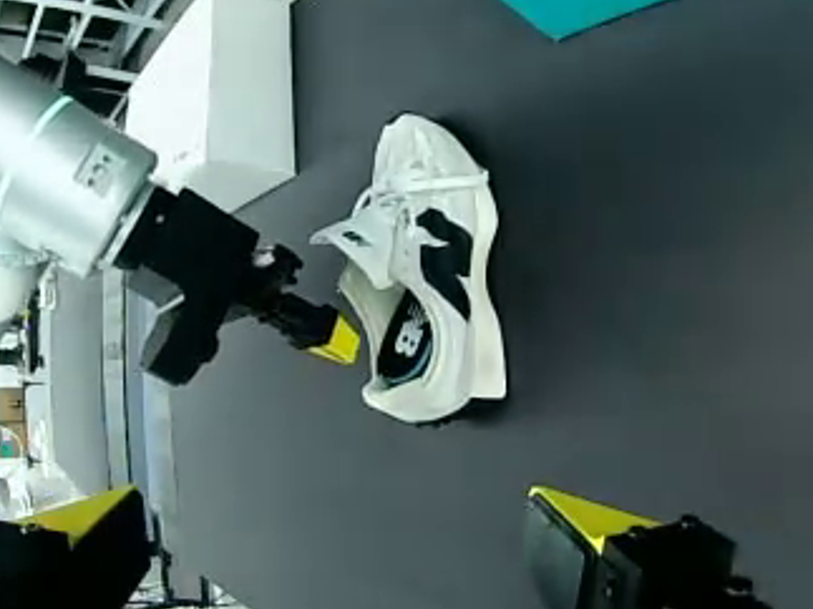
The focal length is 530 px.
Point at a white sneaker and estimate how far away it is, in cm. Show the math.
Location: (414, 237)
Opposite edges: (343, 293), (491, 245)
Size in pixels = sqrt((491 - 343)^2 + (293 - 245)^2) = 156 px
Actual size ≈ 13.9 cm
Distance = focal length * actual size / size in pixels = 530 * 13.9 / 156 = 47.2 cm
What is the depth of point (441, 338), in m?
0.421
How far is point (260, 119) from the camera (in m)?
0.679
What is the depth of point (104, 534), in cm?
8.7
